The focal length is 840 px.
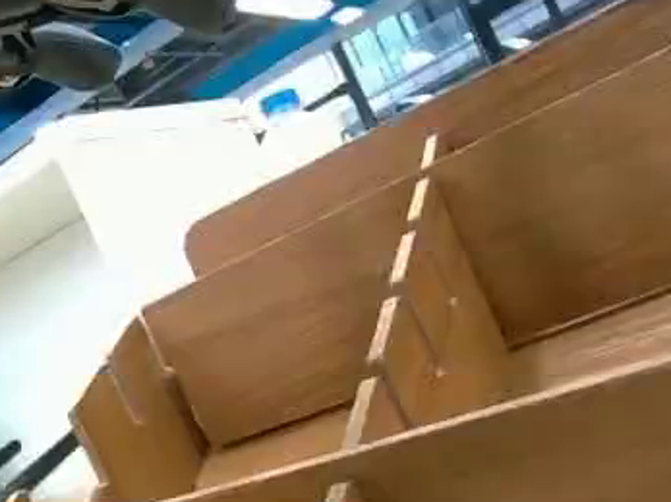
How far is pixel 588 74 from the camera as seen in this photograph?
0.686 feet

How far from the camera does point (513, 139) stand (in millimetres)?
197

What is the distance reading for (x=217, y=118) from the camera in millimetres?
610

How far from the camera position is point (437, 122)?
0.23m

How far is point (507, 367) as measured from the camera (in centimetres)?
19.8

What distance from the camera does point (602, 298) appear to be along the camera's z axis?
198mm

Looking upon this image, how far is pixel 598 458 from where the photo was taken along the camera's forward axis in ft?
0.38
